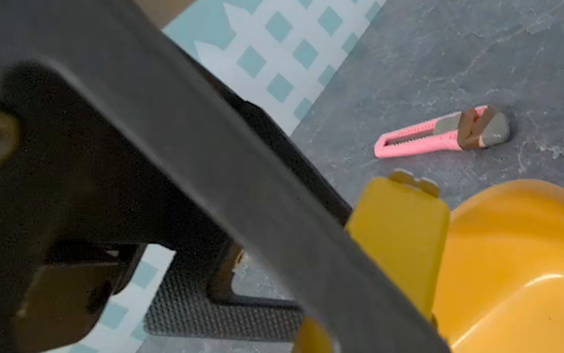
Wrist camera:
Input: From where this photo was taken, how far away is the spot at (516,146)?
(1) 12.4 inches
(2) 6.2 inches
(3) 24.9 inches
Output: 1
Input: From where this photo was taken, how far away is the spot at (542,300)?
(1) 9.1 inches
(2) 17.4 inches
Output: 1
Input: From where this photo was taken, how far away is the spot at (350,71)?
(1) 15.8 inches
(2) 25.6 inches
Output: 2
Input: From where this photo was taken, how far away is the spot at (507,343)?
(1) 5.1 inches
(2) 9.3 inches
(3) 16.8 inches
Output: 2
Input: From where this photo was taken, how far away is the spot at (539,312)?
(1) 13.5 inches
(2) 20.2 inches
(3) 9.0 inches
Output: 3
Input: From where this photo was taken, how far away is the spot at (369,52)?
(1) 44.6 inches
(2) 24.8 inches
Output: 2
